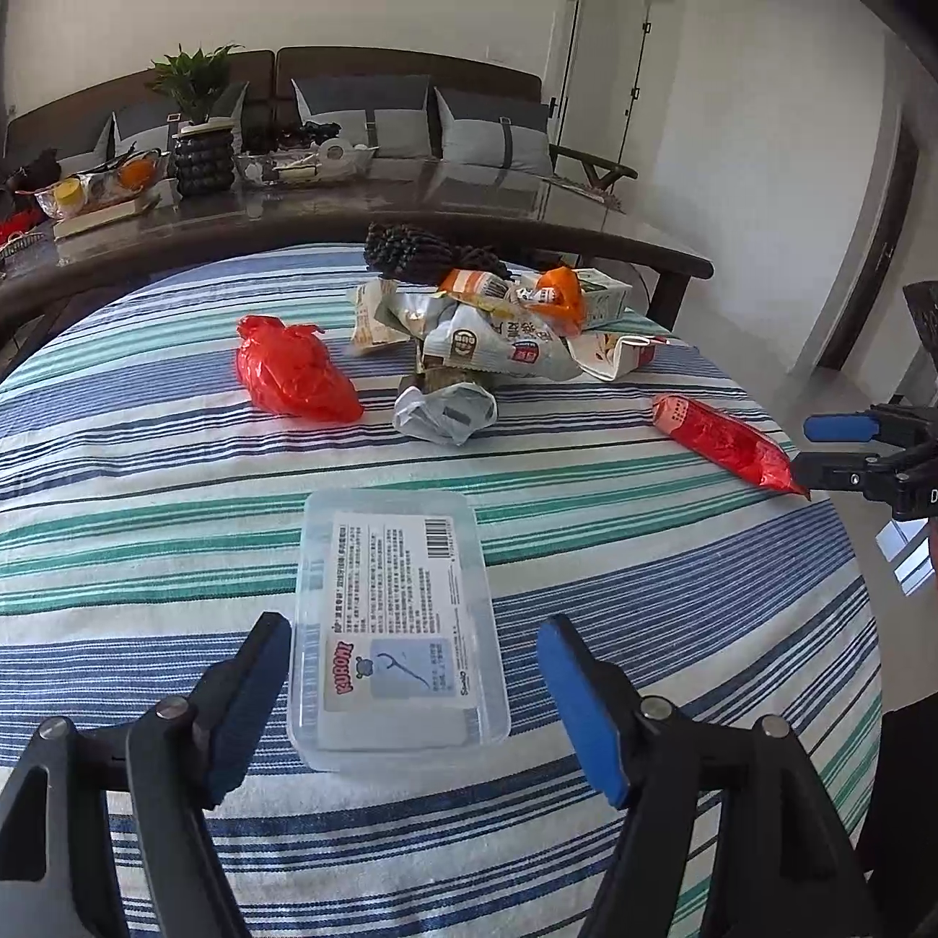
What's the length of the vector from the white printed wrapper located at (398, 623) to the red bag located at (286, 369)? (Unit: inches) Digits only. 5.5
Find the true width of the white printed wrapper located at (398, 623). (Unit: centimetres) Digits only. 4.0
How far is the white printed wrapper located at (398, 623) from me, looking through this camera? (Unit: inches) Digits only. 4.6
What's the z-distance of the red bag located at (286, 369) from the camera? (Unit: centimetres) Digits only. 20.2
